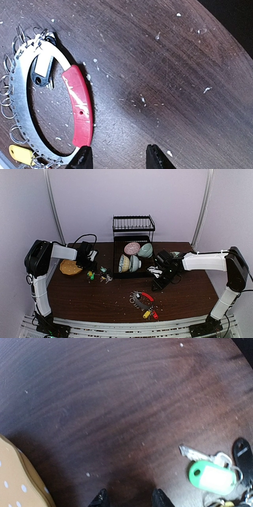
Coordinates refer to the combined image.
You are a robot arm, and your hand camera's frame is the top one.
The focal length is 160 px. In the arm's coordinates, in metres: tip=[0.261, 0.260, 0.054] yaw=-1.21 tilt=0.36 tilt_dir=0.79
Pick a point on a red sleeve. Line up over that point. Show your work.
Red sleeve: at (79, 110)
Spot straight below the gripper: (126, 124)
Error right in the image ~ -0.040 m
Error up in the image ~ 0.014 m
Image right, in the arm's axes = (cos(yaw), sin(yaw)) = (cos(-1.21), sin(-1.21)) = (0.353, -0.936)
Image up, in the arm's axes = (-sin(yaw), cos(yaw)) = (0.936, 0.353)
Move = error right * image right + error up * image up = -0.040 * (0.353, -0.936) + 0.014 * (0.936, 0.353) = (-0.001, 0.042) m
Target = tip + move = (0.261, 0.260) + (-0.001, 0.042) = (0.260, 0.302) m
Length of the move = sqrt((-0.001)**2 + 0.042**2) = 0.042 m
Lined up before moving (within 0.02 m)? 0.042 >= 0.02, so no
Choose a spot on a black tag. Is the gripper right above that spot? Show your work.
Black tag: at (41, 71)
Spot straight below the gripper: (126, 124)
Error right in the image ~ -0.077 m
Error up in the image ~ 0.046 m
Image right, in the arm's axes = (cos(yaw), sin(yaw)) = (cos(-1.21), sin(-1.21)) = (0.353, -0.936)
Image up, in the arm's axes = (-sin(yaw), cos(yaw)) = (0.936, 0.353)
Move = error right * image right + error up * image up = -0.077 * (0.353, -0.936) + 0.046 * (0.936, 0.353) = (0.016, 0.088) m
Target = tip + move = (0.261, 0.260) + (0.016, 0.088) = (0.277, 0.348) m
Length of the move = sqrt(0.016**2 + 0.088**2) = 0.089 m
Lined up (within 0.02 m)? 0.089 >= 0.02, so no
